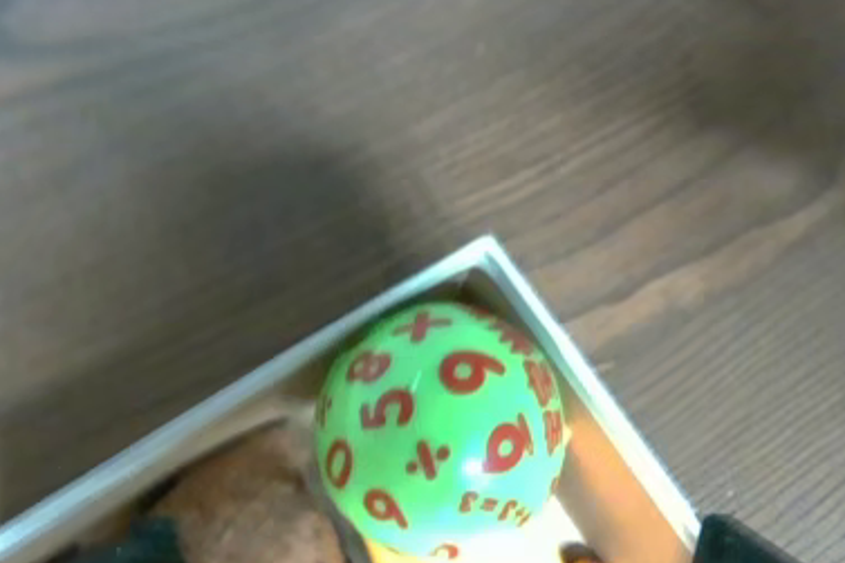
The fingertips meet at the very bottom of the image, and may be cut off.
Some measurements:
The green ball lies roughly 0.066 m from the fingertips.
